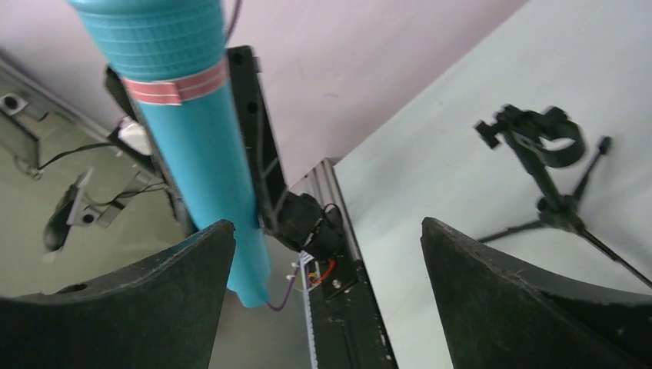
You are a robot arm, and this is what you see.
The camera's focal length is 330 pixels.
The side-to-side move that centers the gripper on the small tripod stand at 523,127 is 148 mm right.
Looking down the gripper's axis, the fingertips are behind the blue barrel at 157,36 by 16 mm.
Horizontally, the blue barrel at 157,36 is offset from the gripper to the left.
